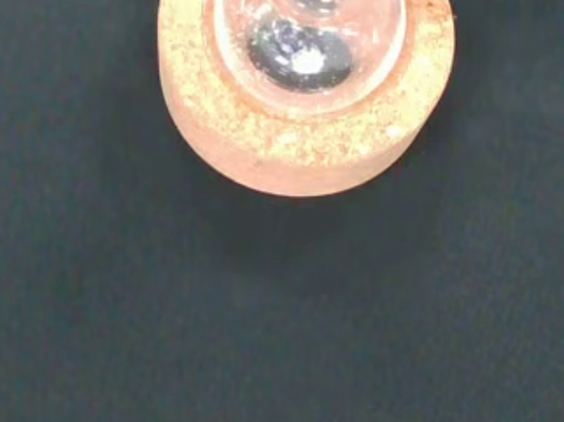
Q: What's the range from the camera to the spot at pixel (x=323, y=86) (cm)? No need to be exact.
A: ~28 cm.
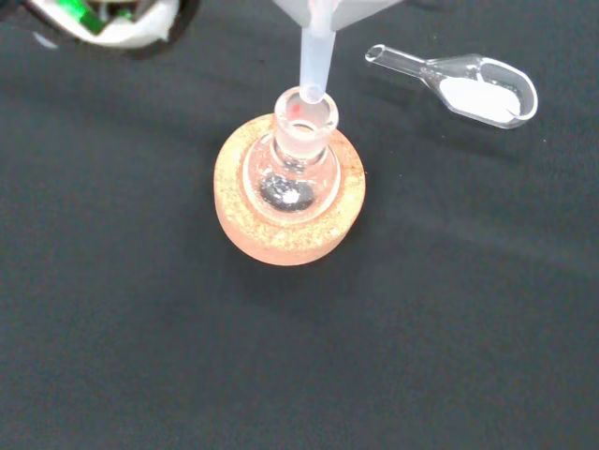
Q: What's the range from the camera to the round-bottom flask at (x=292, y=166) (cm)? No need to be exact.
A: ~27 cm.
